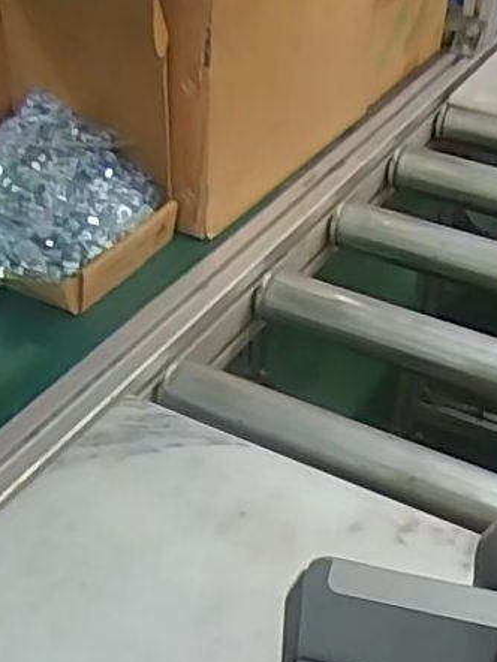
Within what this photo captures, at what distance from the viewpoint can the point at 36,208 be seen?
662 millimetres

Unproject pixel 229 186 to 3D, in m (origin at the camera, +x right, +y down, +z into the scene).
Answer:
(-0.017, -0.142, 0.864)

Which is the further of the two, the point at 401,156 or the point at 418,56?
the point at 418,56

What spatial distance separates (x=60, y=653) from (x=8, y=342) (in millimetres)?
273

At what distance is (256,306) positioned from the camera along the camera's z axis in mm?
757

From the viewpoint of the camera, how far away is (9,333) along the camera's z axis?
0.648m

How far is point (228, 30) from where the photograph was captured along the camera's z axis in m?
0.696

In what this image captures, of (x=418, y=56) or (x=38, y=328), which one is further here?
(x=418, y=56)

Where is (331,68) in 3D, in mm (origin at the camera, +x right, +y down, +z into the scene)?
(83, -257, 863)

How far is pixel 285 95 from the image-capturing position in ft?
2.736

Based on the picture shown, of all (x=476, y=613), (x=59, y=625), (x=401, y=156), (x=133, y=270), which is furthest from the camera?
(x=401, y=156)

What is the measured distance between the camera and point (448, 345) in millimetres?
687

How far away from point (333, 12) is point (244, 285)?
0.885 feet

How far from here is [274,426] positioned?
0.612 m

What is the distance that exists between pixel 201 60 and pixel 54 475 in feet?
1.100

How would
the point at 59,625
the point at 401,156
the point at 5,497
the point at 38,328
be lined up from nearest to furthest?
the point at 59,625 → the point at 5,497 → the point at 38,328 → the point at 401,156

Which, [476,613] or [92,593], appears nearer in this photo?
[476,613]

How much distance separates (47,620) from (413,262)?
51.8 centimetres

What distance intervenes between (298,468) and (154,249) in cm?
26.6

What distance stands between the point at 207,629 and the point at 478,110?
2.656 feet

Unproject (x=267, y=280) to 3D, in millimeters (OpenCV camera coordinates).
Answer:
(17, -43, 756)

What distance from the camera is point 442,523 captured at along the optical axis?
19.71 inches

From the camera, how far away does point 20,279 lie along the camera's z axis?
2.132 feet
